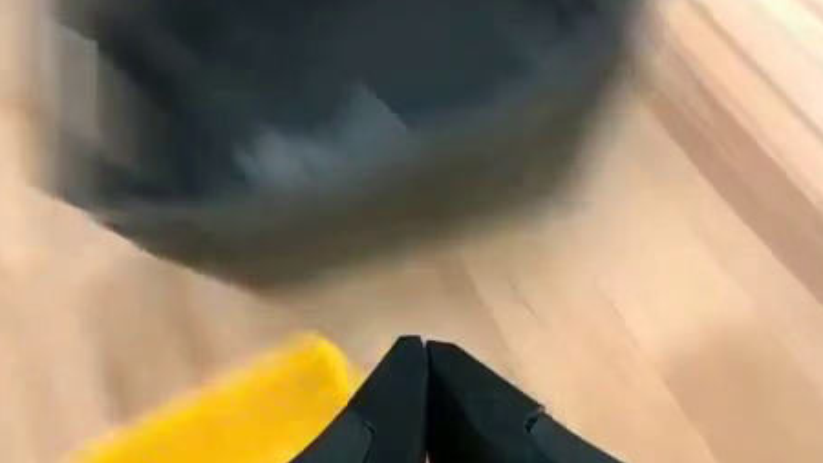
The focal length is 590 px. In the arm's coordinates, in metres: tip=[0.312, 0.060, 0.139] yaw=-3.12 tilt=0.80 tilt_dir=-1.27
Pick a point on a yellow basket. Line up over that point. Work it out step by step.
Yellow basket: pixel (253, 418)
Going straight down, the gripper lands at: (496, 437)
Offset right in the image ≈ -0.090 m
Offset up in the image ≈ 0.006 m
Image right, in the arm's axes = (cos(yaw), sin(yaw)) = (cos(-3.12), sin(-3.12)) = (-1.000, -0.022)
Image up, in the arm's axes = (-sin(yaw), cos(yaw)) = (0.022, -1.000)
Move = offset right * image right + offset up * image up = -0.090 * (-1.000, -0.022) + 0.006 * (0.022, -1.000) = (0.090, -0.004) m
New position = tip + move = (0.312, 0.060) + (0.090, -0.004) = (0.402, 0.056) m
Distance to move = sqrt(0.090^2 + (-0.004)^2) = 0.090 m
Lined up already (within 0.02 m)? 0.090 >= 0.02, so no
